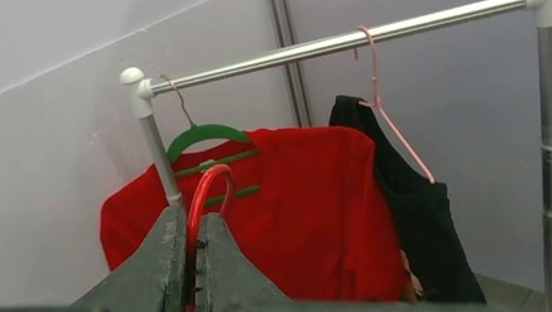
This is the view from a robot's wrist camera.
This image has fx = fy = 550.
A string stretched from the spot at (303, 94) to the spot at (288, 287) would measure 41.2 cm.
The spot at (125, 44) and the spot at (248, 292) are 78.2 cm apart.
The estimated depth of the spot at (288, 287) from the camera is 89.1 cm.
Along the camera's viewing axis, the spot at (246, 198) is 78.4 cm out.
